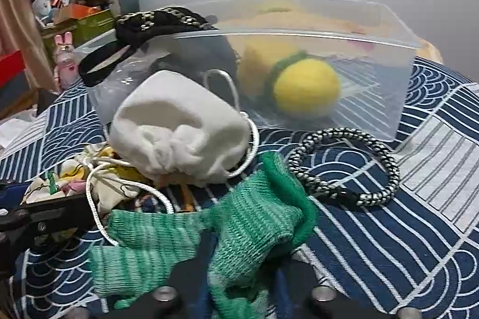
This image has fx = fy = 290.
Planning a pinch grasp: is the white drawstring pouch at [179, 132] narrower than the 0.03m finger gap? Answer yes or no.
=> no
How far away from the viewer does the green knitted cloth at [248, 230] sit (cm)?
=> 9.8cm.
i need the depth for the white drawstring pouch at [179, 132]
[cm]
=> It's 14.4cm away.
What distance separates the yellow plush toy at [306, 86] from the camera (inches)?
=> About 6.6in from the camera.
